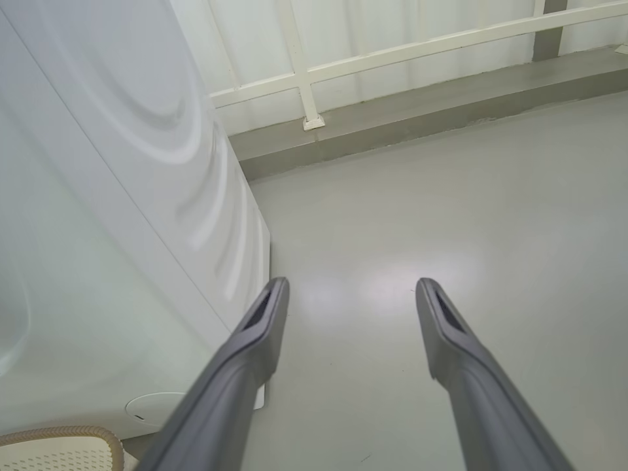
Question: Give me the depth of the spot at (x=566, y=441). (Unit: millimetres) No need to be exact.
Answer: The depth is 349 mm.

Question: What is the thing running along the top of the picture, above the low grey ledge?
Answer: It is a white railing.

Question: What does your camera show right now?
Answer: It shows a bare grey floor with a large white ridged object on the left, a white railing at the back and my gripper fingers in front.

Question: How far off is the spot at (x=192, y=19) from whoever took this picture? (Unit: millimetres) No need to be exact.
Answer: That's 882 mm.

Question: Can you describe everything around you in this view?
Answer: My two grey gripper fingers reach in from the bottom over a smooth, empty grey floor. On the left stands a large white, appliance-like object with curved ridges moulded into its side, and a bit of something woven and beige shows in the bottom-left corner. Along the back, a white railing stands on a low grey ledge in front of white panels.

